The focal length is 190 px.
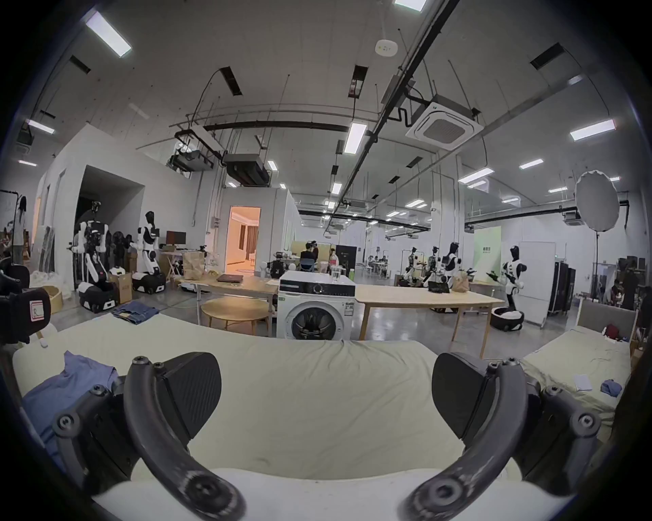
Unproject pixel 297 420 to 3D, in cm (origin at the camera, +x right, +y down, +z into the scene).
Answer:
(-8.3, 46.5, 43.2)

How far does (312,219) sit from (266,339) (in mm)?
7545

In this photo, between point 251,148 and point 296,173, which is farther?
point 296,173

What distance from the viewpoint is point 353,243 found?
8.070 meters

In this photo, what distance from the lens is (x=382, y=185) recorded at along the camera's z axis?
342.17 inches

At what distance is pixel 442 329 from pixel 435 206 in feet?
15.936

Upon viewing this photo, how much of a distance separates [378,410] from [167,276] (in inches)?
190.59

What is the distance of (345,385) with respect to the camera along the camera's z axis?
629mm

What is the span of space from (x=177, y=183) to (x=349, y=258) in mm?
6746

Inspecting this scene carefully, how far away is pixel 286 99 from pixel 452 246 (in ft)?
18.485

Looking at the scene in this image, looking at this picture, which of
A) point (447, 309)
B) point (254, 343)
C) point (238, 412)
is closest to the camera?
point (238, 412)

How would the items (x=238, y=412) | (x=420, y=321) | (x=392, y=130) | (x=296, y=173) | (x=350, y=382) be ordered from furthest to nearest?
(x=296, y=173), (x=392, y=130), (x=420, y=321), (x=350, y=382), (x=238, y=412)

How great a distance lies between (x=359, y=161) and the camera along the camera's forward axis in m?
4.743

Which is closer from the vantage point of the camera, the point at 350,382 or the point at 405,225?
the point at 350,382

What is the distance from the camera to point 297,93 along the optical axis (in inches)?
148.28

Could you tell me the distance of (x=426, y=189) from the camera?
6.900 metres

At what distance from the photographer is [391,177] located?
27.756 ft

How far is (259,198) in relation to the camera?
6.023 m

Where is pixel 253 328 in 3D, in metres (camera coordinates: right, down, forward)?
(-0.660, 0.624, 1.621)

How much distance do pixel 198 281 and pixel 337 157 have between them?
7581 millimetres

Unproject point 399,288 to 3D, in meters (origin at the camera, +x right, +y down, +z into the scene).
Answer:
(0.830, 0.311, 2.054)

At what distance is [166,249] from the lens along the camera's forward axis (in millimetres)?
3825

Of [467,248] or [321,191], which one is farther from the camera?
[321,191]
